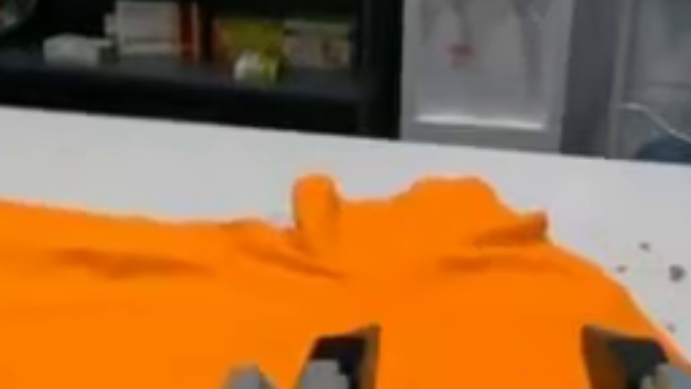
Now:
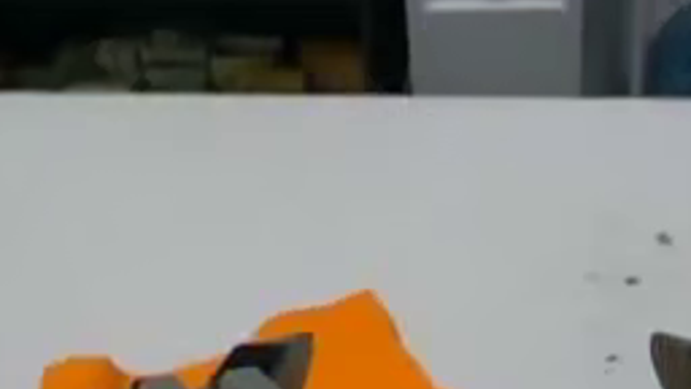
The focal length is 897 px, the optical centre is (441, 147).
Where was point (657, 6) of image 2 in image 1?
[628, 137]
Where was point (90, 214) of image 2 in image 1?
[194, 202]
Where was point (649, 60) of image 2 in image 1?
hidden
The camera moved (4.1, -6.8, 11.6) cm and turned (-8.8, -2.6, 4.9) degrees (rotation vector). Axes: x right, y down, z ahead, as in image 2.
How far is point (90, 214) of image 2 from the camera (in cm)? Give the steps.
Same point in image 1: (194, 202)
Lens distortion: small
Without the rotation = (194, 202) rotated by (8.8, 2.6, -4.9) degrees = (237, 83)
Shift in x = 237 - 90 = 147 px
Pixels from centre = 237 - 441 = -204 px
Depth = (focal length * move right - pixels from centre * move ahead) / shift = (897 * 4.1 - (-204) * 11.6) / 147 = (3677.7 - (-2366.4)) / 147 = 6044.1 / 147 = 41.1 cm
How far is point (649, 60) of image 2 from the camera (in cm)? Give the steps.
Same point in image 1: hidden, so can't triangulate
Depth by eye ≈ 158.1 cm
